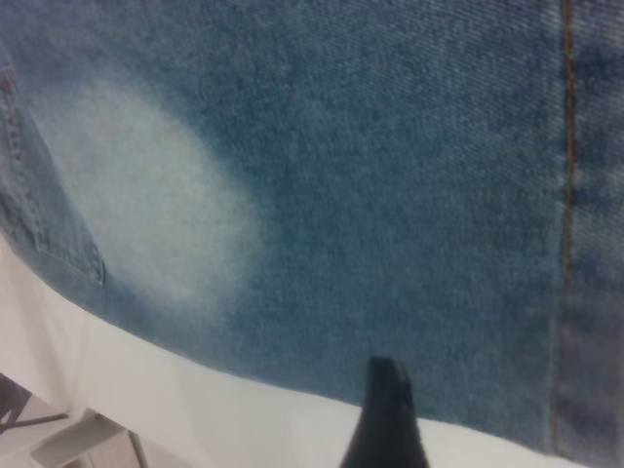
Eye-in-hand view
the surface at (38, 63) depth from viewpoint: 0.25 m
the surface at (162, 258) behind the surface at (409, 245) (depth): 0.08 m
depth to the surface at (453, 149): 0.15 m
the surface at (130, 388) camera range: 0.38 m
